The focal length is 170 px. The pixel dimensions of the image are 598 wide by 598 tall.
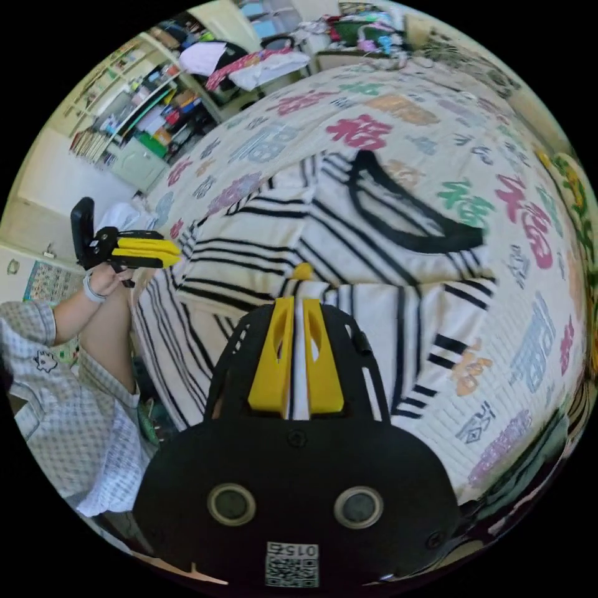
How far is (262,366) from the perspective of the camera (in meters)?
0.073

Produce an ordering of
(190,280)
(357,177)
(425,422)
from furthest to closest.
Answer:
(190,280)
(357,177)
(425,422)

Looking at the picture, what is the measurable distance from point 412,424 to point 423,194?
1.015 feet

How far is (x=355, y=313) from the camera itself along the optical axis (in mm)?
196

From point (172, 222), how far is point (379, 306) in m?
0.484

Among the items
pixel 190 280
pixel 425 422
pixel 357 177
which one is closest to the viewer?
pixel 425 422

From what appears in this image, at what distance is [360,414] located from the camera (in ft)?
0.179

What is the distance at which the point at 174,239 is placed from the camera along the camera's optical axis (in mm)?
322

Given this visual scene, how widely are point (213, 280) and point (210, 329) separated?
79 mm

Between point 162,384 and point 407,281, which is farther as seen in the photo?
point 162,384

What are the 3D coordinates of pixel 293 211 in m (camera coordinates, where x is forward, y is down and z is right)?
(0.240, -0.140, -0.009)

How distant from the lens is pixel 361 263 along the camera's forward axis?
20.2cm

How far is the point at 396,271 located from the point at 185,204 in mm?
471

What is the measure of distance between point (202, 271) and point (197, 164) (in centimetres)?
39.2

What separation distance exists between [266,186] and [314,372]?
31.3 cm

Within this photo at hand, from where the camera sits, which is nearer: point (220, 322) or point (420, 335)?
point (420, 335)

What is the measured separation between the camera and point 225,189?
0.981ft

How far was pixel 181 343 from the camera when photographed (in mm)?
264

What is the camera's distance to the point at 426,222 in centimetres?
18.1

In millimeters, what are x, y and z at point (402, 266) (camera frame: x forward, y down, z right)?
(186, -46, 124)

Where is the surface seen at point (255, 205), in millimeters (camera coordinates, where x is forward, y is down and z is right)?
(264, -170, -75)

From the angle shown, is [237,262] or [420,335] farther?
[237,262]

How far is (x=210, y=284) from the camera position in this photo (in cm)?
26.2
